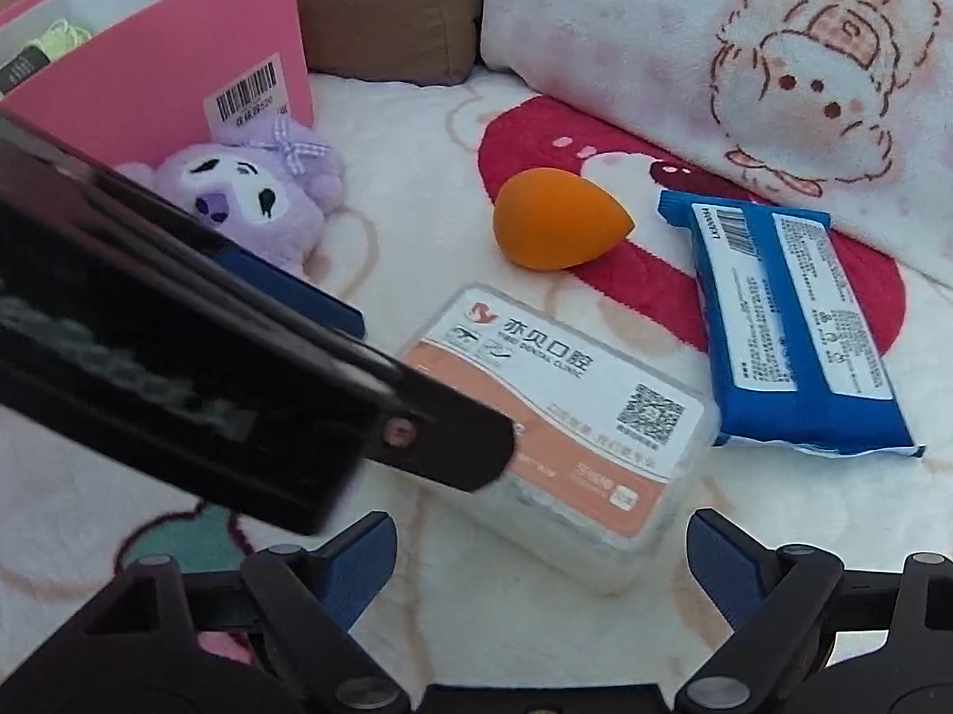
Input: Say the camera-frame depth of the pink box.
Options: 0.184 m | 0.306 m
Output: 0.184 m
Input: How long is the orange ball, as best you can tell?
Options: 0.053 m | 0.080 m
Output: 0.053 m
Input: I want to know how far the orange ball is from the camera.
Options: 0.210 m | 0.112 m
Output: 0.210 m
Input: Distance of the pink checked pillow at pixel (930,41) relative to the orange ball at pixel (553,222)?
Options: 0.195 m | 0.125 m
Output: 0.195 m
